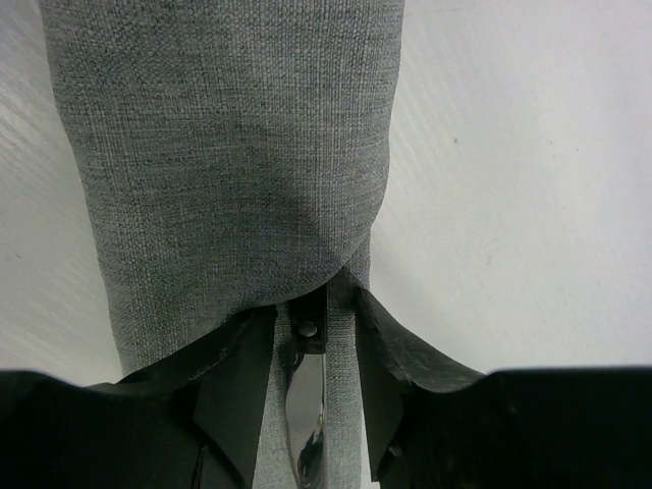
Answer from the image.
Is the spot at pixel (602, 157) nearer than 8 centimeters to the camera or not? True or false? false
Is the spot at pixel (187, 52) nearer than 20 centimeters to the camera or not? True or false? true
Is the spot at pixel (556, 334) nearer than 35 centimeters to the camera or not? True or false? true
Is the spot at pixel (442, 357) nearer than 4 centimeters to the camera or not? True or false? false
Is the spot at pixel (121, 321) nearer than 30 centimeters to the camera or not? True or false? true
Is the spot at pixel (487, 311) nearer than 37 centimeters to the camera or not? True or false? true
